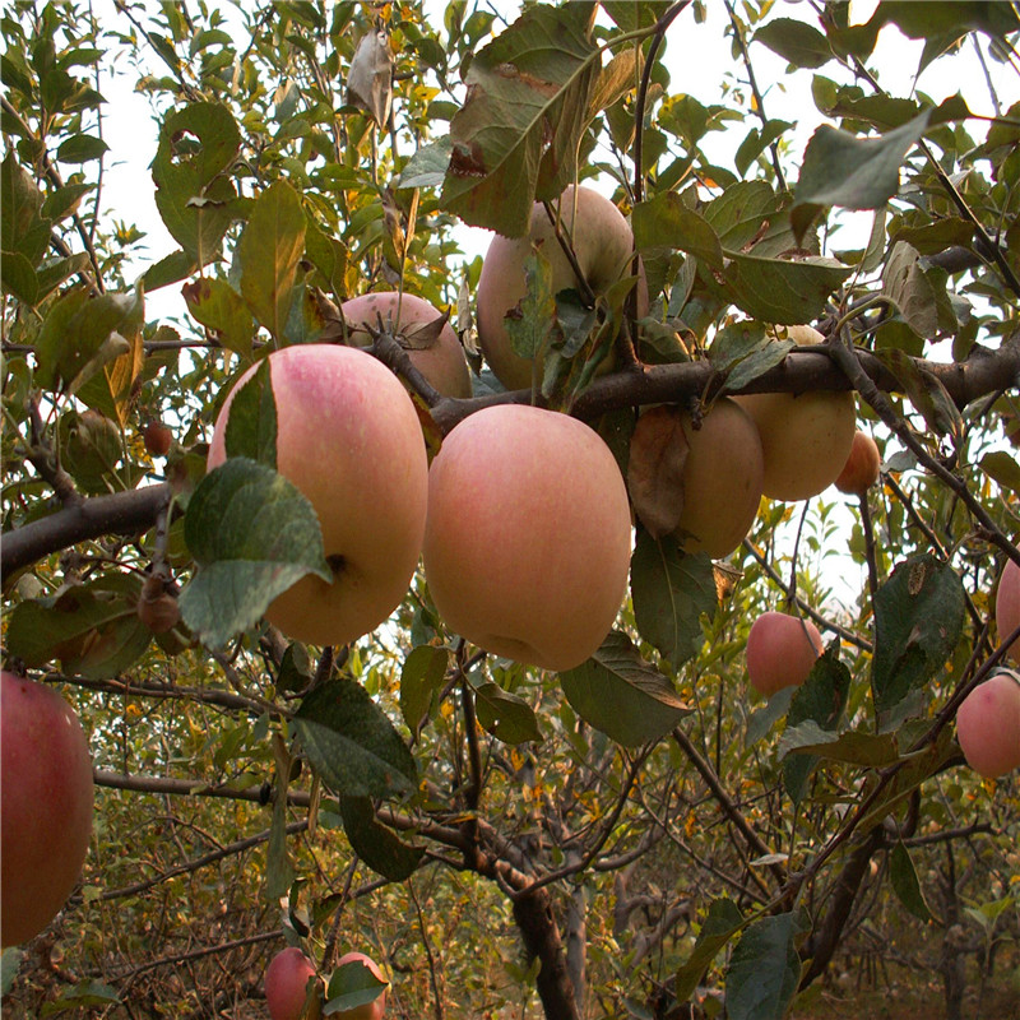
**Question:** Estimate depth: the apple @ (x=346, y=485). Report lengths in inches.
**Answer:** 16.8

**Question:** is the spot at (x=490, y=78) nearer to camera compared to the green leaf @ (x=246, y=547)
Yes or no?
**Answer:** No.

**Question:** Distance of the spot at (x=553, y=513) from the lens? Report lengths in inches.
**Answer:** 18.4

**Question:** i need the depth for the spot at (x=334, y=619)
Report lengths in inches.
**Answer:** 18.0

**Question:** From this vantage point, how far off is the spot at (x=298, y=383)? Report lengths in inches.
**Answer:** 17.2

